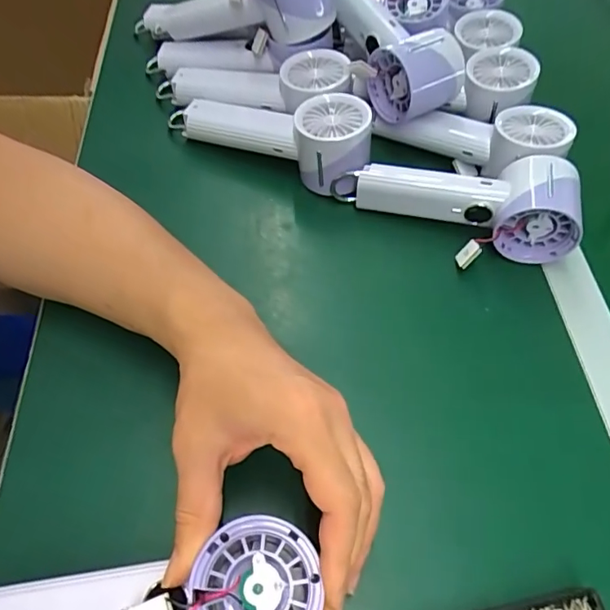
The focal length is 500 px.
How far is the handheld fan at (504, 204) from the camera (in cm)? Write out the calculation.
Edge pixels: (334, 196), (580, 196)
True size ≈ 19.8 cm
Size in the image = 580 − 334 = 246 px
Depth = focal length × true size ÷ size in the image = 500 × 19.8 ÷ 246 = 40.2 cm
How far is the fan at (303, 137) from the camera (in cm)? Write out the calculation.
Edge pixels: (181, 111), (356, 184)
True size ≈ 17.1 cm
Size in the image = √((356 − 181)² + (184 − 111)²) = 190 px
Depth = focal length × true size ÷ size in the image = 500 × 17.1 ÷ 190 = 45.0 cm
